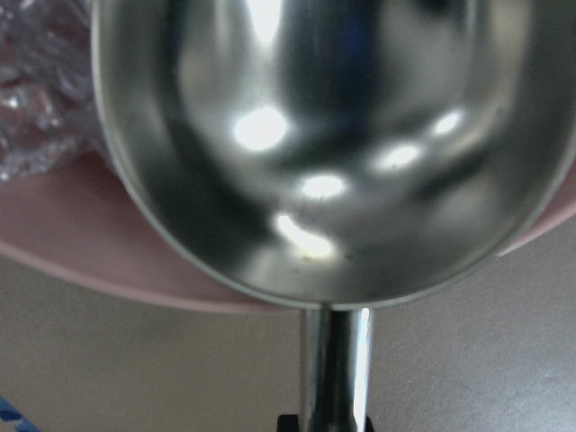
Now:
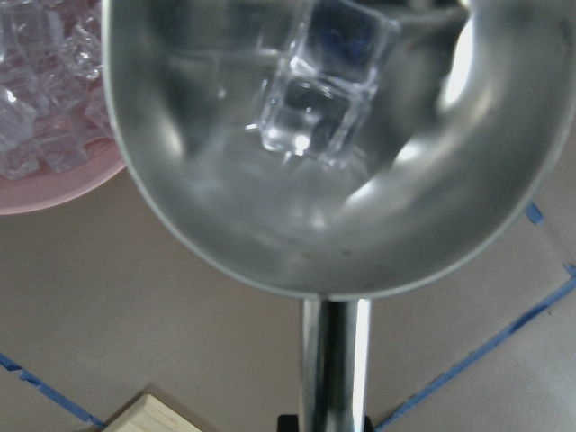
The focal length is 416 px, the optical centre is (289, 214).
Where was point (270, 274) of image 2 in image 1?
moved
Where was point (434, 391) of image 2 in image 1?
out of view
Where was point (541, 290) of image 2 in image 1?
out of view
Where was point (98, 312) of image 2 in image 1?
[165, 366]
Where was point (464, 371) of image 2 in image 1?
out of view
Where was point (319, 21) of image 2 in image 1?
out of view
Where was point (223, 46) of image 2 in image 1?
out of view
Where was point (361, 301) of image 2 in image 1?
on the gripper
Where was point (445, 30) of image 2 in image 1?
out of view
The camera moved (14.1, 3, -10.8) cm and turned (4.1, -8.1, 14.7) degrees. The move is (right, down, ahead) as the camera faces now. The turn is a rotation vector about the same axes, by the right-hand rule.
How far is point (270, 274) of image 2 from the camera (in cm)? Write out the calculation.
In image 1: it moved, so can't triangulate
Estimated depth ≈ 10.8 cm
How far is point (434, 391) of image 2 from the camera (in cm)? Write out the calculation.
In image 1: out of view, so can't triangulate
Estimated depth ≈ 38.3 cm
